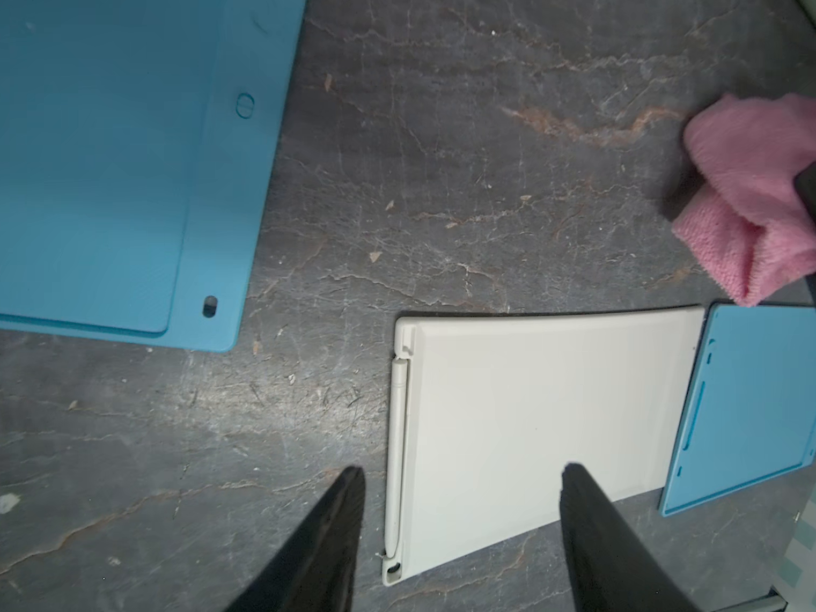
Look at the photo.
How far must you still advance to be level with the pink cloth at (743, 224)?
142 mm along the approach axis.
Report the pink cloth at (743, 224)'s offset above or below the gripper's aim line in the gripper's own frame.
Target offset 23 mm up.
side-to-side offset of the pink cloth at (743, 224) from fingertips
Estimate: 168 mm right.
